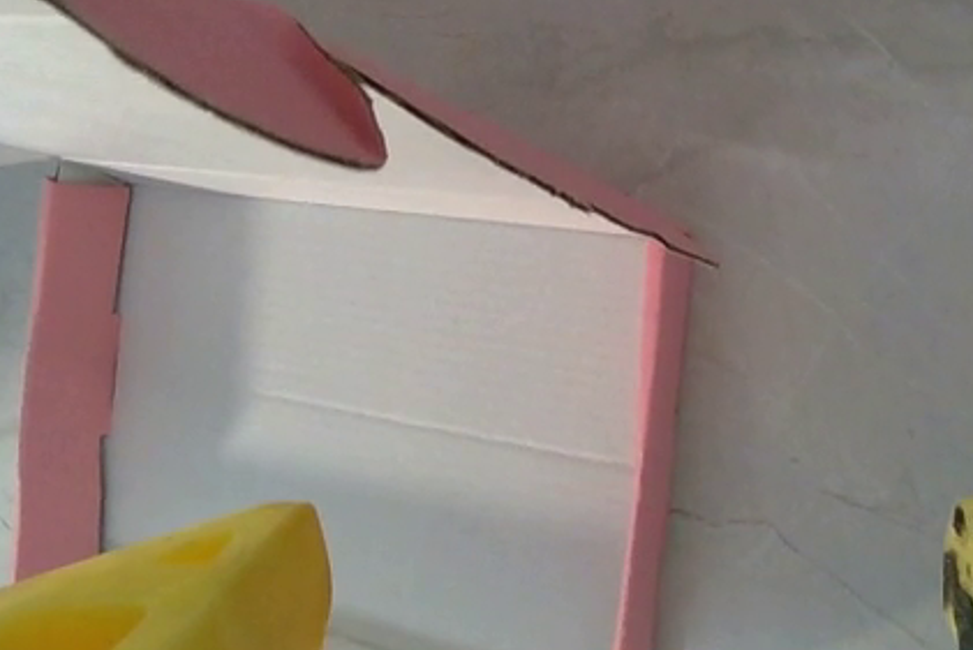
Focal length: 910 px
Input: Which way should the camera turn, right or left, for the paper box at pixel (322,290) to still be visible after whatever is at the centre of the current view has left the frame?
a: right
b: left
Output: b
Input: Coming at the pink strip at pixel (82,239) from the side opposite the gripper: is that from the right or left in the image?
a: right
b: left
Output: b
